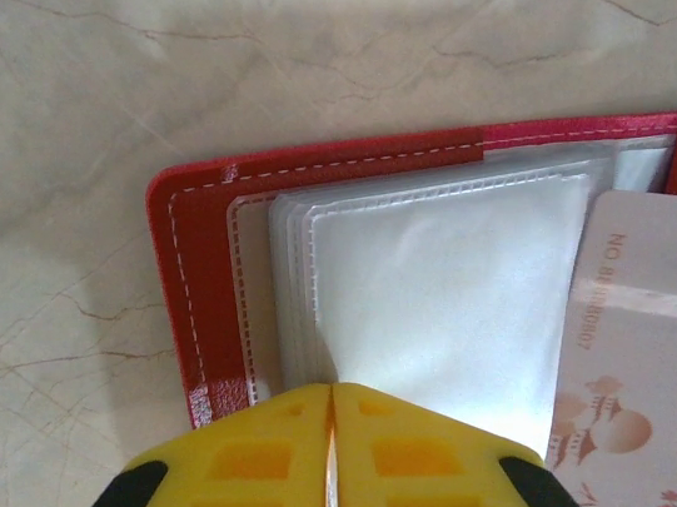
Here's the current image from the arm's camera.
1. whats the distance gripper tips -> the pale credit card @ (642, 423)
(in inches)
2.5 inches
